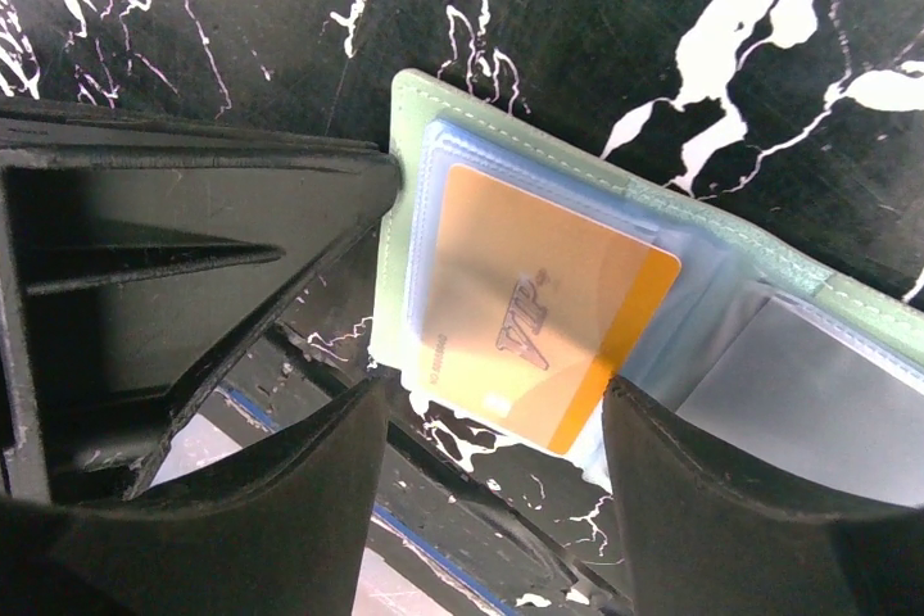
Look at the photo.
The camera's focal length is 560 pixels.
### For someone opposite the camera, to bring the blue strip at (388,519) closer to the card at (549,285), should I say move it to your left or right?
left

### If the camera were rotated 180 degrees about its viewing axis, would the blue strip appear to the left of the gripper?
no

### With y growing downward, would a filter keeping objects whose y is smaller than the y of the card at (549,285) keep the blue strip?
no

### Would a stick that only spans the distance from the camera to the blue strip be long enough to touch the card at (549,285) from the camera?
yes

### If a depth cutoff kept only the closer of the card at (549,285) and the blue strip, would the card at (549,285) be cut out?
no

